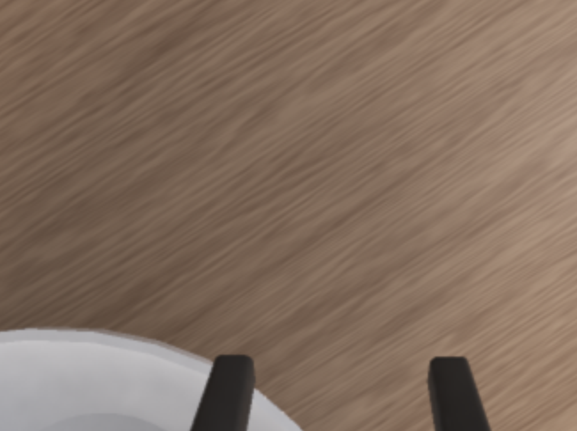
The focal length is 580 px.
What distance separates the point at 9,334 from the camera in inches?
5.99

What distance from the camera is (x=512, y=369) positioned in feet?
0.74

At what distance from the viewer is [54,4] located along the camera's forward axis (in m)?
0.19

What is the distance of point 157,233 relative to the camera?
0.682 ft

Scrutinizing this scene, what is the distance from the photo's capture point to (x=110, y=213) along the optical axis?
0.21 metres

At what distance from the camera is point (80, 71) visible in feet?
0.65

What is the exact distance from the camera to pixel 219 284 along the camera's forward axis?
21.2 centimetres

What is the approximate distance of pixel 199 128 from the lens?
203 mm
